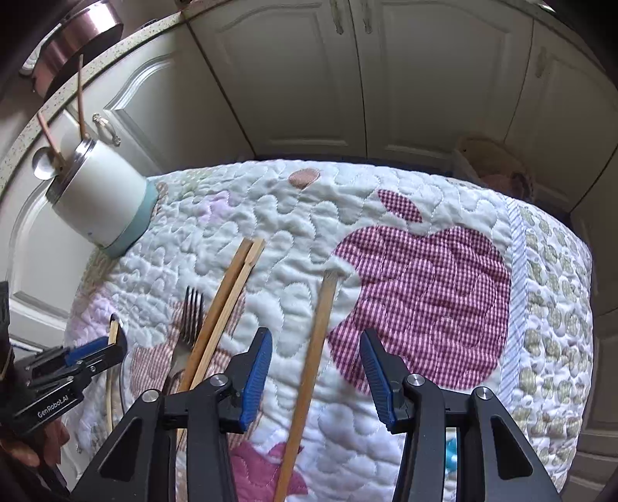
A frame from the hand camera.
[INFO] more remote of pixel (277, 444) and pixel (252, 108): pixel (252, 108)
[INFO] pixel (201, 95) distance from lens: 520 mm
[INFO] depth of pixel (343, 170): 179 mm
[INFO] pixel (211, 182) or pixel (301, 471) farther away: pixel (211, 182)
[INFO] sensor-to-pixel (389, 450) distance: 103 mm
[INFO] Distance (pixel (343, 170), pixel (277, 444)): 202 mm
